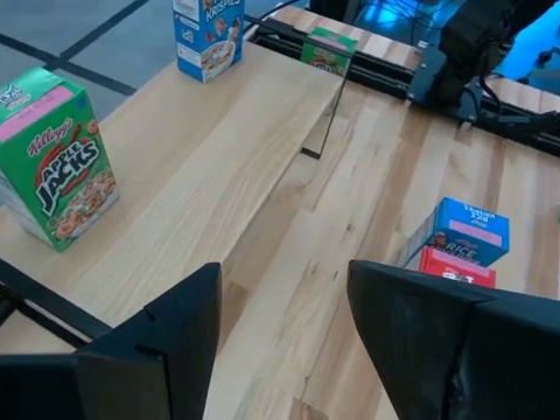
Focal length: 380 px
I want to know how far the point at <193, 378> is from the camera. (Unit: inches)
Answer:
2.8 inches
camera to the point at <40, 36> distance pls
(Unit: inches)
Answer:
78.9 inches
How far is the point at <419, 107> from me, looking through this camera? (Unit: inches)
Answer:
29.1 inches
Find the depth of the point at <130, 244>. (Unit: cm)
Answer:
31.0 centimetres
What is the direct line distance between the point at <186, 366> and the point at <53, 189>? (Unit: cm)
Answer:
23.9 centimetres
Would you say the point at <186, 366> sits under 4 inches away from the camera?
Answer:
yep
